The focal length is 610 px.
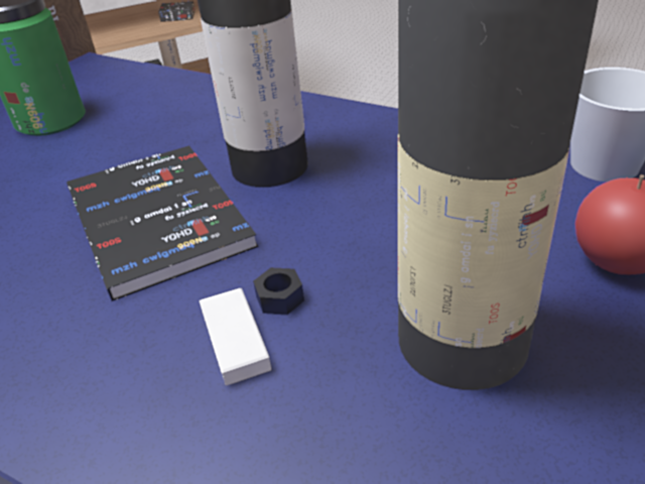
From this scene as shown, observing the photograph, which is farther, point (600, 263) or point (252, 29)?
point (252, 29)

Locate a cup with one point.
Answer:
(615,130)

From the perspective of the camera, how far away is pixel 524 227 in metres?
0.30

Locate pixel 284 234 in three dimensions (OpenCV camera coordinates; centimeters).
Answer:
(-3.2, -0.6, 51.7)

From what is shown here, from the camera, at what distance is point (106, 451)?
1.199 ft

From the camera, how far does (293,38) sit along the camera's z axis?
1.708 ft

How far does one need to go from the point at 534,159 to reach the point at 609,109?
266 mm

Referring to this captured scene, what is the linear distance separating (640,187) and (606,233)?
0.04 metres

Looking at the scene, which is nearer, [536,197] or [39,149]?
[536,197]

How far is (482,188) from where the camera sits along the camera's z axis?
284 mm

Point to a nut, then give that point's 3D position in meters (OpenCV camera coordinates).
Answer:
(277, 283), at (-0.034, 0.031, 0.459)

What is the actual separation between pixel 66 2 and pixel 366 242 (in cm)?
60.2

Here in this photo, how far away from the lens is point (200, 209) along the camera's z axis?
0.53 m

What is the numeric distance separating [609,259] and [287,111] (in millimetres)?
291

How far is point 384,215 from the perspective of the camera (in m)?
0.53

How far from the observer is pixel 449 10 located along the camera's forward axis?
0.24 meters

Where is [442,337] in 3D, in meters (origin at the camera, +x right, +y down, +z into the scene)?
(0.071, 0.056, 0.354)

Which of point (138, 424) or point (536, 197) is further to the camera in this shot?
point (138, 424)

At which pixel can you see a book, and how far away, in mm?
(157,221), 523 mm

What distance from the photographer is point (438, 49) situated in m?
0.25
